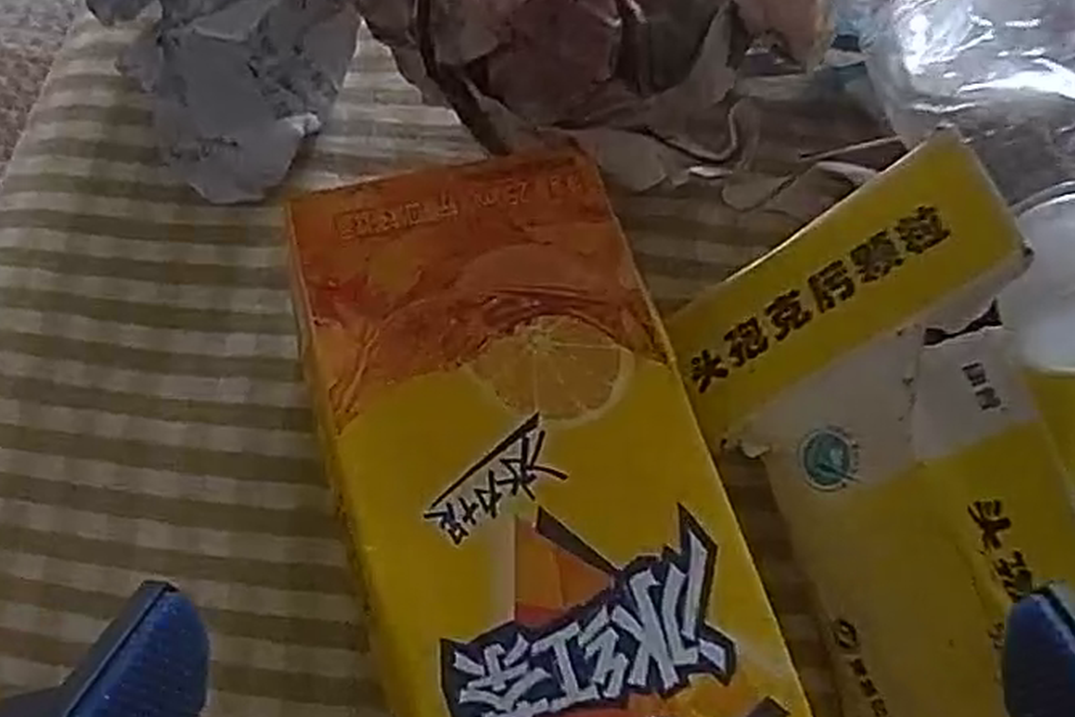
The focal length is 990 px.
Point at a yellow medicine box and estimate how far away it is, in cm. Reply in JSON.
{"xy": [945, 463], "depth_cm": 15.7}
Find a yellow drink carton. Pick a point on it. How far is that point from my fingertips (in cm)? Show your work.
Where the fingertips would meet: pixel (606, 582), depth: about 13.1 cm
Yellow drink carton: pixel (559, 560), depth: about 13.7 cm
Forward = object depth - fingertip depth = 13.7 - 13.1 = 0.6 cm
Right of the fingertips: about -0.7 cm
Down from the fingertips: about -0.2 cm
Distance = sqrt(forward^2 + right^2 + down^2) = sqrt(0.6^2 + (-0.7)^2 + (-0.2)^2) = 0.9 cm
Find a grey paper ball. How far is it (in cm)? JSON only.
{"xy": [238, 13], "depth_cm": 18.0}
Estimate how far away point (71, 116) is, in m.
0.21
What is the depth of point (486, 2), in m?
0.16
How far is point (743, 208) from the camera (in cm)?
21.8
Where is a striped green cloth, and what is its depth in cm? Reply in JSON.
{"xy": [222, 367], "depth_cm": 18.4}
